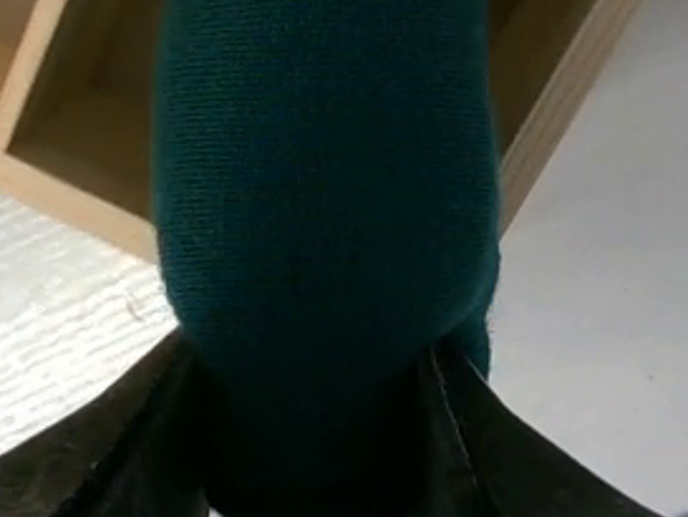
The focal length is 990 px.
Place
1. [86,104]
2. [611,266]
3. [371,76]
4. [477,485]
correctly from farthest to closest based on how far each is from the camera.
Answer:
1. [611,266]
2. [86,104]
3. [371,76]
4. [477,485]

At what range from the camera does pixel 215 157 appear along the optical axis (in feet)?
0.396

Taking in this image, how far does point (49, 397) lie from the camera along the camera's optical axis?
0.234 metres

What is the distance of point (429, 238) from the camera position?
124mm

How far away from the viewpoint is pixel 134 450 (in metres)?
0.098

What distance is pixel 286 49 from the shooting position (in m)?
0.117

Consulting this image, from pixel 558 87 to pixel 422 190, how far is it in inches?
1.72

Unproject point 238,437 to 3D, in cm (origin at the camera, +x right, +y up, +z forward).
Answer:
(-1.3, -2.3, 12.6)

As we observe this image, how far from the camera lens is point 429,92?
0.401ft

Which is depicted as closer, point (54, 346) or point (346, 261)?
point (346, 261)

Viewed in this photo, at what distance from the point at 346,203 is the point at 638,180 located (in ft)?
0.371

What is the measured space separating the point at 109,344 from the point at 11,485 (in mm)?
145

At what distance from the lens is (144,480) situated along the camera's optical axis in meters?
0.102

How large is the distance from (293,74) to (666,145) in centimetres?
11.9

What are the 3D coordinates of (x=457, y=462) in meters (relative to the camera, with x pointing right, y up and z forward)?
(0.011, -0.019, 0.093)

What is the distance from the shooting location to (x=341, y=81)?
0.118m

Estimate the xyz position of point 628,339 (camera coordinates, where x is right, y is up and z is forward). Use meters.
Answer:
(0.066, -0.018, 0.228)

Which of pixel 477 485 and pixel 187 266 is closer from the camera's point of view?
pixel 477 485

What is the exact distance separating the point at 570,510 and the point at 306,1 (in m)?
0.067

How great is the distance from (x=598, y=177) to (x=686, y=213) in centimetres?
2.2

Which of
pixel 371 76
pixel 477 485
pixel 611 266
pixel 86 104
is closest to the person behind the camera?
pixel 477 485

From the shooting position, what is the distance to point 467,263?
0.127 m

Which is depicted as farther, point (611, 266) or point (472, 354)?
point (611, 266)
